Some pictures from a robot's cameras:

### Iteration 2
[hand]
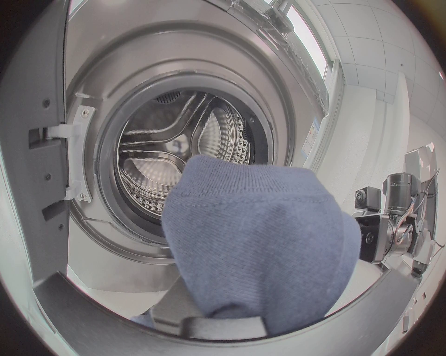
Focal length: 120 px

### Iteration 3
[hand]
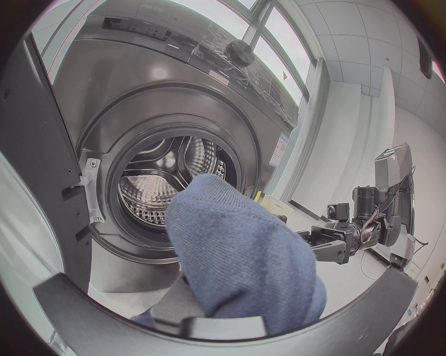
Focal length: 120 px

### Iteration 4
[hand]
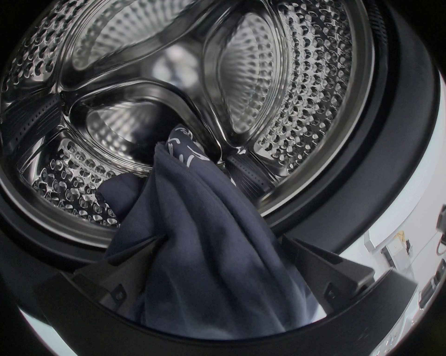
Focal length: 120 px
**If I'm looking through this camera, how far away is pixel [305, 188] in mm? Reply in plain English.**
115 mm, roughly.

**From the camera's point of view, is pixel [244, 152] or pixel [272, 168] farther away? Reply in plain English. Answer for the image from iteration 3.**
Probably pixel [272, 168].

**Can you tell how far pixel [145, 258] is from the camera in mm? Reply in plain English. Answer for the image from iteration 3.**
I'd estimate 260 mm.

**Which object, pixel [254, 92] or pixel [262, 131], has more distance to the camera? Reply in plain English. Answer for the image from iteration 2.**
That's pixel [262, 131].

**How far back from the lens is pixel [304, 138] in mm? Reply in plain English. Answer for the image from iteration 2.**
It's roughly 274 mm from the lens.

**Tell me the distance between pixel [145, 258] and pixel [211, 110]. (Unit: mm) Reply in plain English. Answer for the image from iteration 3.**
I'd say 407 mm.

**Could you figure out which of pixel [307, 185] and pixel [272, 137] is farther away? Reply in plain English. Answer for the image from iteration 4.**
The more distant is pixel [272, 137].

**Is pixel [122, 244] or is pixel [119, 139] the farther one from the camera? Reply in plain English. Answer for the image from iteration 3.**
Pixel [122, 244] is more distant.

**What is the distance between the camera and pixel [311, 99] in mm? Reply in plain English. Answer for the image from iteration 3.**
That's 1460 mm.

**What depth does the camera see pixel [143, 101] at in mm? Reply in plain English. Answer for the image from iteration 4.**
Close to 174 mm.

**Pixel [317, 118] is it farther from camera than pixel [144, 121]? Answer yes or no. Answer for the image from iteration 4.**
No.

